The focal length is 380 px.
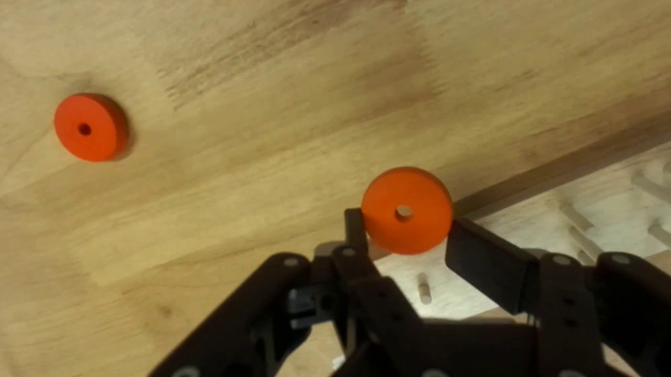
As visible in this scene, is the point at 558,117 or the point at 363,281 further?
the point at 558,117

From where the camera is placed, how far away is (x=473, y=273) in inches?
5.53

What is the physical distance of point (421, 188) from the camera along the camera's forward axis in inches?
6.09

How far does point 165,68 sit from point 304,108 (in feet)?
0.25

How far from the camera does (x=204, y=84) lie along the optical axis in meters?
0.20

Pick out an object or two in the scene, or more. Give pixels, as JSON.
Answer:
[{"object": "ring", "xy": [424, 233]}]

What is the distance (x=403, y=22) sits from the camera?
181 mm

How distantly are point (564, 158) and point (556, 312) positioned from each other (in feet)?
0.42

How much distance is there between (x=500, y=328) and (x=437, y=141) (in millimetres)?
120

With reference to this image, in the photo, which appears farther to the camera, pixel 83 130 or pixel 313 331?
pixel 313 331

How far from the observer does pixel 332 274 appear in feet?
0.40

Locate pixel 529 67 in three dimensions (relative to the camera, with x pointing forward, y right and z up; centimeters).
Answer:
(18.1, 9.0, 5.8)

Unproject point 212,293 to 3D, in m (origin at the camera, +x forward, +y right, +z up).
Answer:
(0.245, -0.080, -0.066)

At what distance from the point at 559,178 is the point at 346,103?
11.3 centimetres

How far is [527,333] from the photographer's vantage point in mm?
84

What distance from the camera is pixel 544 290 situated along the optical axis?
0.321 feet

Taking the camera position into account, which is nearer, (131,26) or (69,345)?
(131,26)

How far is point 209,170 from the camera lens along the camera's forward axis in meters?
0.22
